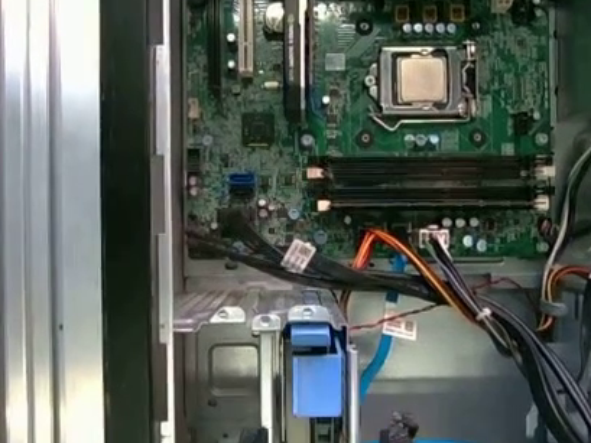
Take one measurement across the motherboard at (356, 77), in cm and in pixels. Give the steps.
Real span: about 24.5 cm
Endpoints: (185, 74), (552, 81)
Apparent span = sqrt((552 - 185)^2 + (81 - 74)^2) = 367 px
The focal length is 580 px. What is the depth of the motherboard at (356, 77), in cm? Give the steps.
Depth = focal length * real span / apparent span = 580 * 24.5 / 367 = 38.7 cm
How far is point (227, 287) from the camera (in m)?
0.382
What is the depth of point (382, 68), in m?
0.376
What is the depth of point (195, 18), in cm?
37.9
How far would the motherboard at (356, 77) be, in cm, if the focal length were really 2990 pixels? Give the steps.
Depth = focal length * real span / apparent span = 2990 * 24.5 / 367 = 199.6 cm
